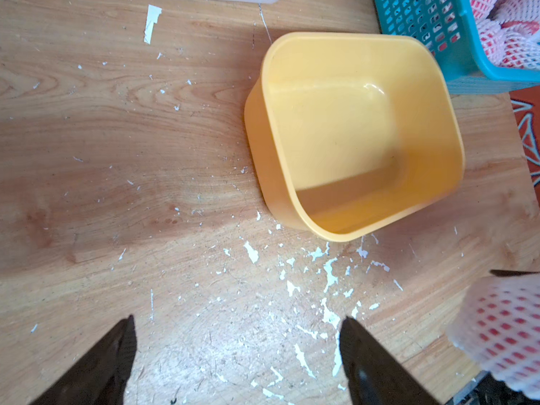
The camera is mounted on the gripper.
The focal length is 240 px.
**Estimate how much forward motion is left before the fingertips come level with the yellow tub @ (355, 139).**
0.229 m

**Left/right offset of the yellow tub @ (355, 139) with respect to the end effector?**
Right by 0.143 m

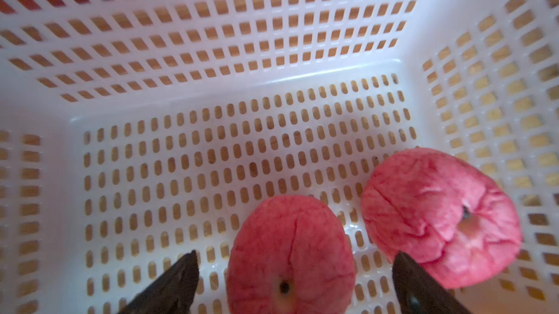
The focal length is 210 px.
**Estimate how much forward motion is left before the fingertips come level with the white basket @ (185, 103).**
0.097 m

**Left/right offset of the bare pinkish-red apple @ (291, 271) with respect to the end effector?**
Left by 0.002 m

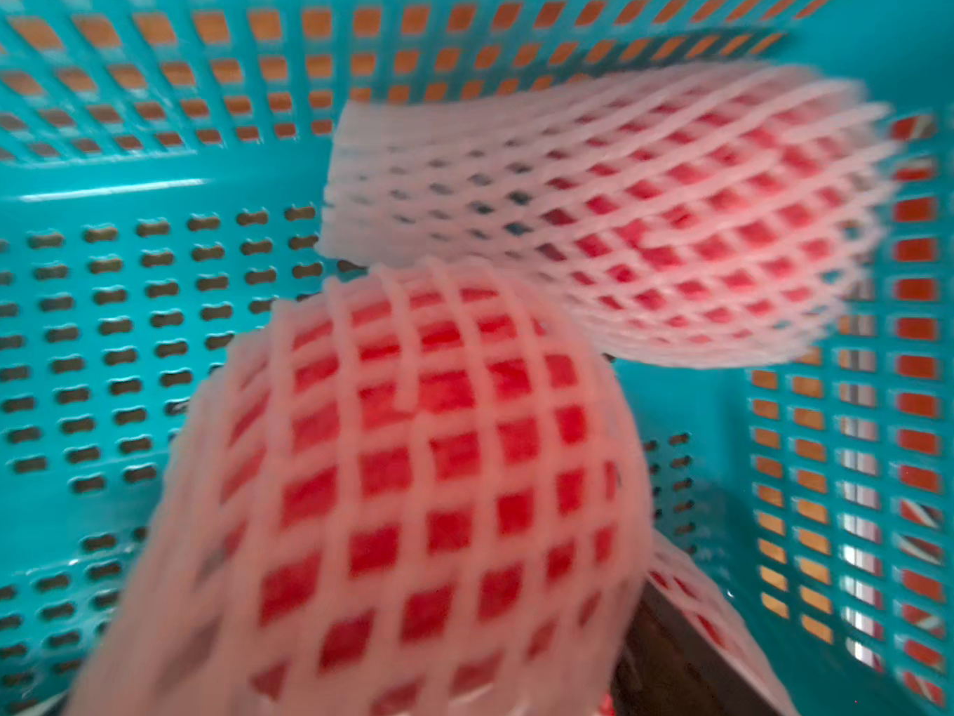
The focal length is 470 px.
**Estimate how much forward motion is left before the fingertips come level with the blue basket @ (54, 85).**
0.060 m

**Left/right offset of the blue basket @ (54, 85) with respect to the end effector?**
Left by 0.087 m

